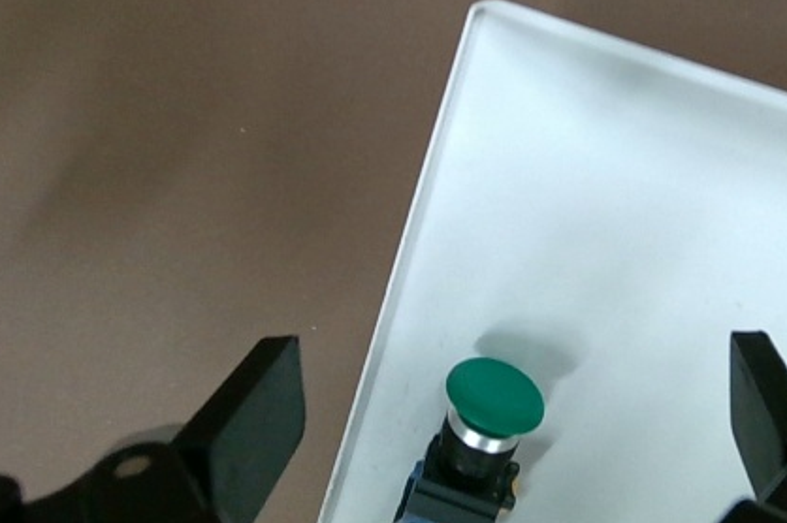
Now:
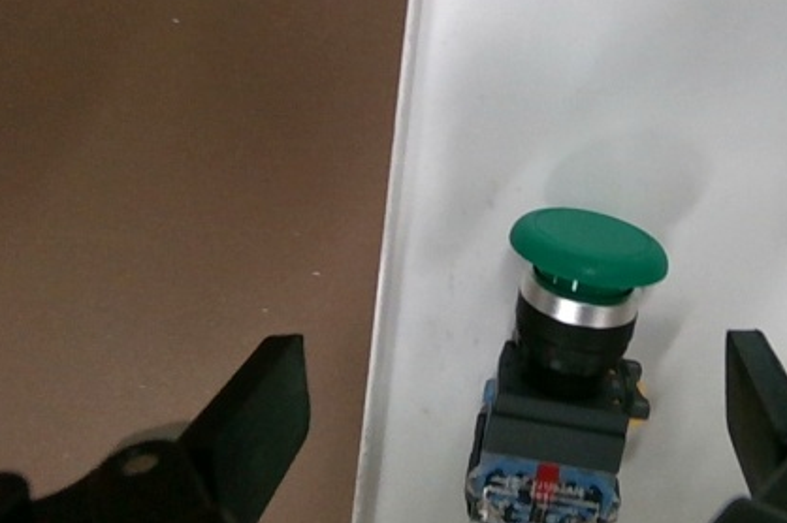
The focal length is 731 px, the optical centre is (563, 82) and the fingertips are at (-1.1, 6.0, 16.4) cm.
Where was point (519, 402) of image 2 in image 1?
[433, 486]
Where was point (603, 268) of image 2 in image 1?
[498, 418]
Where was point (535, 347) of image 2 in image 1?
[448, 453]
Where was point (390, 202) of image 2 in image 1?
[377, 328]
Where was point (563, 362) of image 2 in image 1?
[464, 467]
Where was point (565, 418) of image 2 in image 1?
[461, 501]
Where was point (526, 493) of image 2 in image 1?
out of view
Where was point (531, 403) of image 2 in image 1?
[441, 488]
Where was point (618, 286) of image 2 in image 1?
[505, 432]
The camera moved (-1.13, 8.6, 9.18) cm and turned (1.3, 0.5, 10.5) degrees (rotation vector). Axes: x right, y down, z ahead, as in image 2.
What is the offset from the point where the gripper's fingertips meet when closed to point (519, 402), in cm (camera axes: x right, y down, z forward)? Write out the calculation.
Same point in image 1: (433, 486)
Lens distortion: small
With the camera's turn undone = (433, 486) rotated by (-1.3, -0.5, -10.5) degrees = (503, 526)
Shift in y = 526 - 402 = 124 px
Pixels from centre = 526 - 82 = 444 px
Depth = (focal length * move down - pixels from centre * move ahead) / shift = (731 * 8.6 - 444 * 9.18) / 124 = (6286.6 - 4075.92) / 124 = 2210.68 / 124 = 17.8 cm
Right of the camera = (x - centre x) * depth / focal length = (519 - 563) * 17.8 / 731 = -1.1 cm
Down from the camera = (y - centre y) * depth / focal length = (402 - 82) * 17.8 / 731 = 7.8 cm
Offset = (right, down, depth) - fingertips = (-1.1, 7.8, 17.8) - (-1.1, 6.0, 16.4) = (0.0, 1.8, 1.4) cm
Between the fingers? no
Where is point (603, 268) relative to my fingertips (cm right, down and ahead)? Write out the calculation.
Same point in image 1: (498, 418)
Lens distortion: small
With the camera's turn undone = (498, 418) rotated by (-1.3, -0.5, -10.5) degrees = (555, 445)
Shift in y = 445 - 268 = 177 px
Pixels from centre = 445 - 82 = 363 px
Depth = (focal length * move down - pixels from centre * move ahead) / shift = (731 * 8.6 - 363 * 9.18) / 177 = (6286.6 - 3332.34) / 177 = 2954.26 / 177 = 16.7 cm
Right of the camera = (x - centre x) * depth / focal length = (603 - 563) * 16.7 / 731 = 0.9 cm
Down from the camera = (y - centre y) * depth / focal length = (268 - 82) * 16.7 / 731 = 4.2 cm
Offset = (right, down, depth) - fingertips = (0.9, 4.2, 16.7) - (-1.1, 6.0, 16.4) = (2.0, -1.8, 0.3) cm
Between the fingers? maybe
